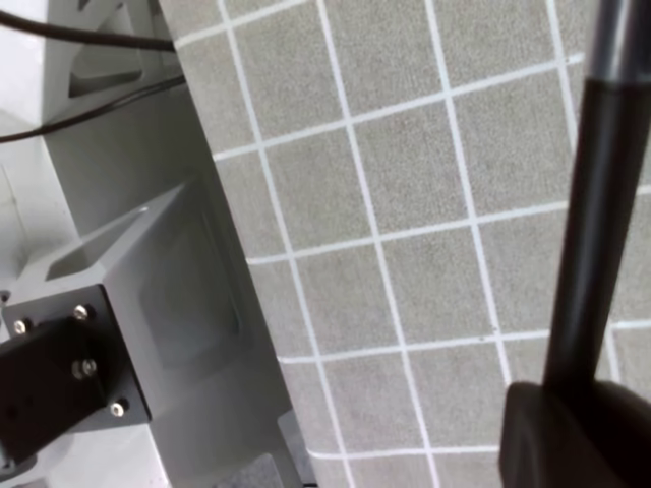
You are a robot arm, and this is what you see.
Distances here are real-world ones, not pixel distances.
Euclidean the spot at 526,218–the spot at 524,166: 2 cm
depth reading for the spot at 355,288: 25 cm
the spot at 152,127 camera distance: 50 cm
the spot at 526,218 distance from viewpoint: 22 cm
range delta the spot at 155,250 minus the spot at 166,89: -13 cm
